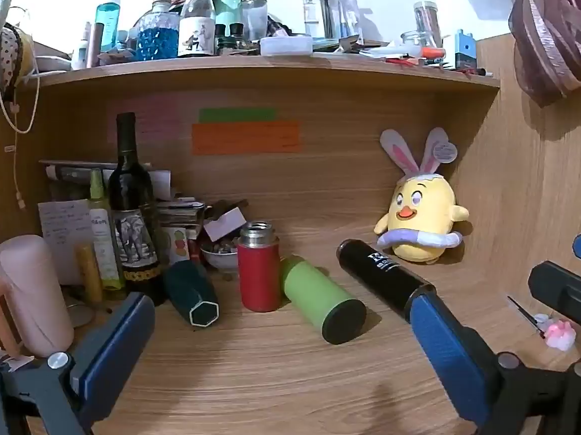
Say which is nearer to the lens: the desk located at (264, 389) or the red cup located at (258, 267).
The desk
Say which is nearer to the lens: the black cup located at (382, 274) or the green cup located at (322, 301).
The green cup
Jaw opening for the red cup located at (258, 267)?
Around 59 millimetres
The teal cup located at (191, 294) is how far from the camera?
Around 390 millimetres
